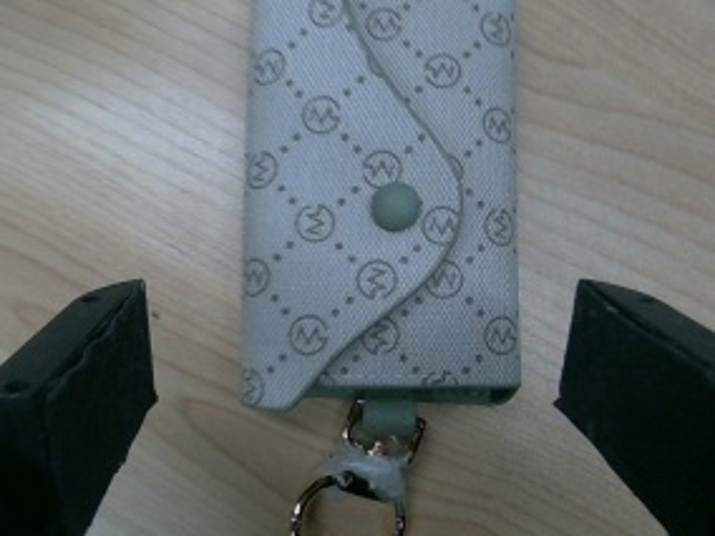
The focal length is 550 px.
**Question:** Are the camera and point <562, 265> more than 0.1 m apart?
**Answer:** yes

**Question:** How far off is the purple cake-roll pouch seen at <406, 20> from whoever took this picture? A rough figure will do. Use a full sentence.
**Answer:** I can't tell, because I don't see any purple cake-roll pouch.

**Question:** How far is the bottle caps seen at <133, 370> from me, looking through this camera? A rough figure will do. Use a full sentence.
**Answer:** I can't tell, because I don't see any bottle caps.

**Question:** Quick one: depth of the key pouch seen at <381, 187>? A rough figure will do. Tell me briefly.
**Answer:** Depth: 0.12 m.

